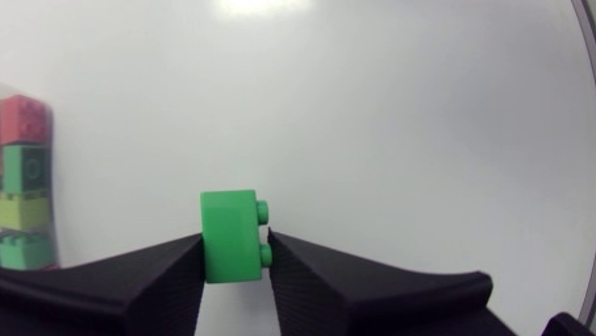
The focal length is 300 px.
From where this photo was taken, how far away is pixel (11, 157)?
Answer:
0.114 m
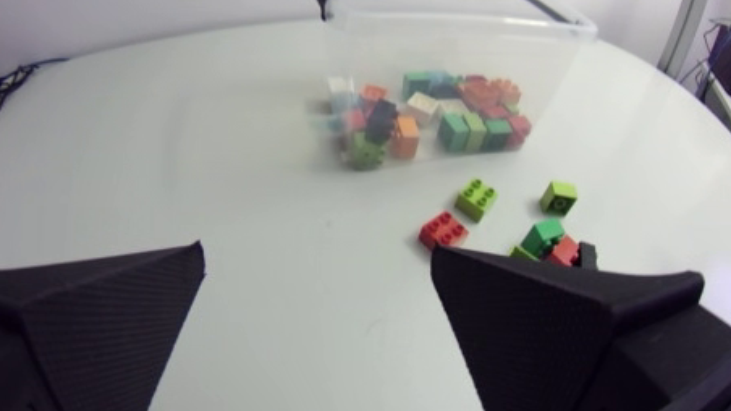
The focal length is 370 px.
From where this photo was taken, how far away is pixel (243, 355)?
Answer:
0.250 m
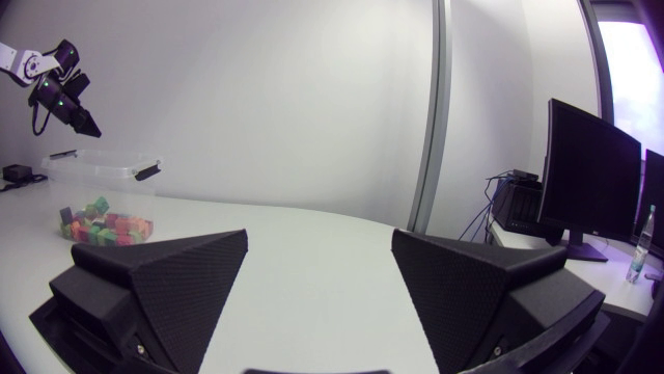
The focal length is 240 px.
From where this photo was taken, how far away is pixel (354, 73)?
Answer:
0.802 m
